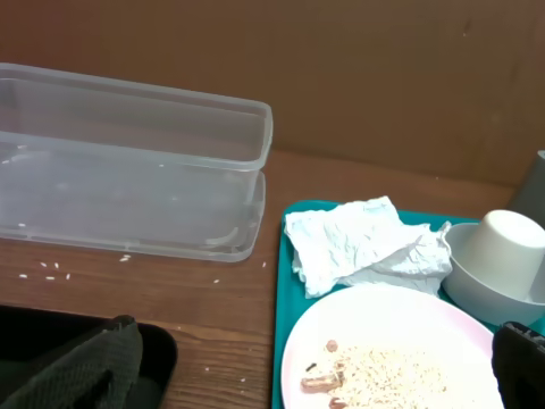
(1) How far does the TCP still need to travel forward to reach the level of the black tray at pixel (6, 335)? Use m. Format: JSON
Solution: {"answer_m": 0.10}
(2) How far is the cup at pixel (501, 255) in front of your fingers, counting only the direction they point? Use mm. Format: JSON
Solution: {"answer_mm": 201}
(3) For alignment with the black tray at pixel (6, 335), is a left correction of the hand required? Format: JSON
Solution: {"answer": true}
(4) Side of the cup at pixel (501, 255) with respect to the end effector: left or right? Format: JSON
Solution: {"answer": "right"}
